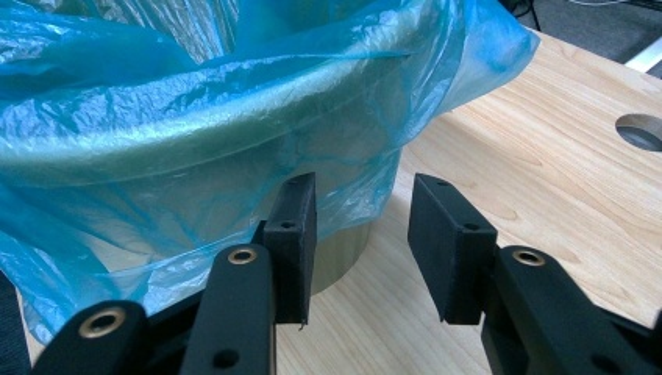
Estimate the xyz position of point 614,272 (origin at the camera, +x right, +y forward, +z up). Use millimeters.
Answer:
(205, 243, -62)

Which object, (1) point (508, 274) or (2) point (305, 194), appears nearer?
(1) point (508, 274)

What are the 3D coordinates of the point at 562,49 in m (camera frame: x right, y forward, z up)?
(0.276, 0.399, 0.164)

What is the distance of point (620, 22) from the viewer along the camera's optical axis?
4.722 ft

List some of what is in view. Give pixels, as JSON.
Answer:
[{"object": "hanging bag skirt", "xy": [194, 194]}]

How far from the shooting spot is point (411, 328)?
0.23 meters

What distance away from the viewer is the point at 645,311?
0.743ft

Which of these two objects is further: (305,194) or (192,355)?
(305,194)

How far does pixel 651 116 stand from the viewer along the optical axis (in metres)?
0.33

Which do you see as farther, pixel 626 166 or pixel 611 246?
pixel 626 166

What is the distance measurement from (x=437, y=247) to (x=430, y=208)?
0.01 m

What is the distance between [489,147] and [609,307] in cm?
15.5

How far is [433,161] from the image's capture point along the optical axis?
12.44 inches

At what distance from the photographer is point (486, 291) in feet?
0.25

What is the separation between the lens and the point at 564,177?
11.58 inches

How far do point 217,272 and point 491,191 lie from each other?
0.917ft

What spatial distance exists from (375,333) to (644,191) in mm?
253

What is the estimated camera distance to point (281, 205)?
3.15 inches
